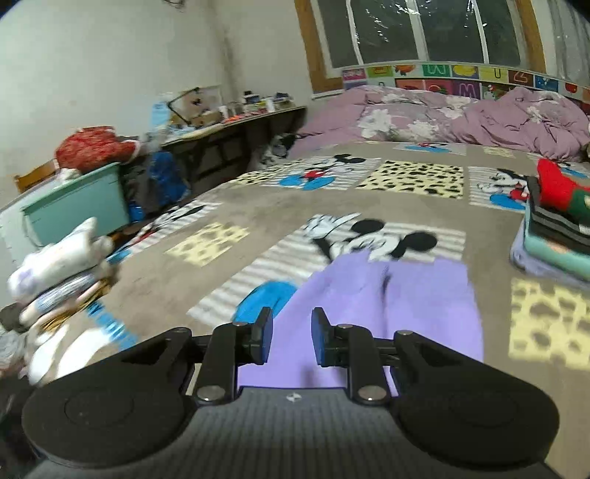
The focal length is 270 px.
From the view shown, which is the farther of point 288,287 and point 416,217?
point 416,217

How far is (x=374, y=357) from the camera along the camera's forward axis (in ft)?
0.236

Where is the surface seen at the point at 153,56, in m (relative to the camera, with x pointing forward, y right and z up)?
(1.362, -0.954, 1.327)

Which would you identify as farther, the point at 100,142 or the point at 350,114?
the point at 350,114

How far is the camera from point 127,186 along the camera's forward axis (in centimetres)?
109.1

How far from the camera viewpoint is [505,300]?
25.8 centimetres

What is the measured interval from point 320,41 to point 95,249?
1854 mm

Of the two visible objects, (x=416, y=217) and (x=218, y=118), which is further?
(x=218, y=118)

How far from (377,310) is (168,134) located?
4.919 ft

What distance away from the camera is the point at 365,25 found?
1.222 m

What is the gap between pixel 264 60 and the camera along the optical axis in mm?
1731

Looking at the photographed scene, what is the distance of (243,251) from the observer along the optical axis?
18.92 inches

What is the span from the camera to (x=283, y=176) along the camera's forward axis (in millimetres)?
875

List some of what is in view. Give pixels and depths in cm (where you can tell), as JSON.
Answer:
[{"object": "blanket", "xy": [258, 206], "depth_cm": 66.8}, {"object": "window", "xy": [423, 30]}, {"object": "sweatshirt", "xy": [387, 305], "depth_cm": 26.9}]

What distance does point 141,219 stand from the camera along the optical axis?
1.149m

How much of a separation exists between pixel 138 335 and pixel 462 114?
4.721 ft

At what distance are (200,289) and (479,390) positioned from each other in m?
0.397

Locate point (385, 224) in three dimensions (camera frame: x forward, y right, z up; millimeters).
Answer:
(476, 169, 46)
